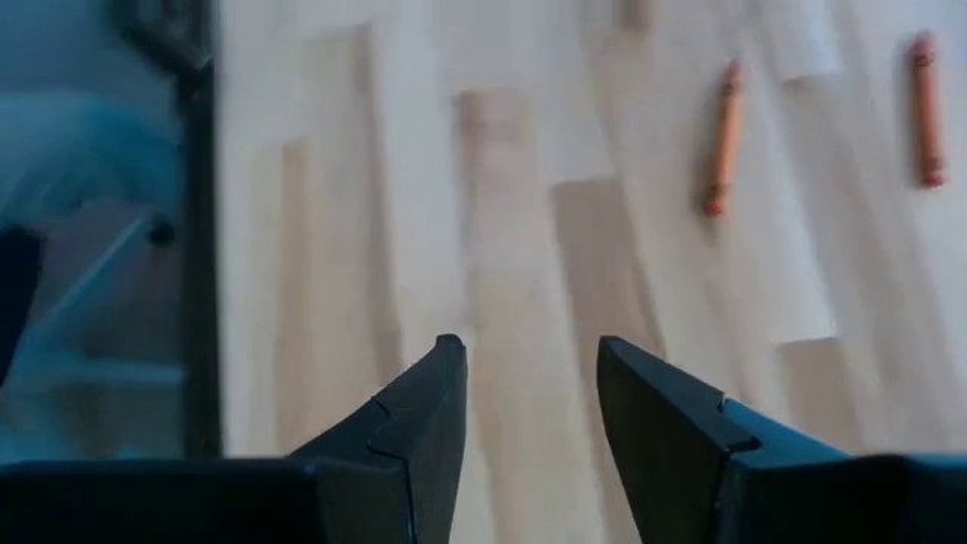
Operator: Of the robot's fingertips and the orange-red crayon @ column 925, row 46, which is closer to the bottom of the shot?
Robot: the robot's fingertips
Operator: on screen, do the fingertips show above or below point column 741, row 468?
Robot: above
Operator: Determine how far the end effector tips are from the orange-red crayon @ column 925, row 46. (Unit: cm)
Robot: ~32.2 centimeters
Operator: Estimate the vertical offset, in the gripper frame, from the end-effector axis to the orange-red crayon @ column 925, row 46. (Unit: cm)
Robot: up by 7.9 centimeters
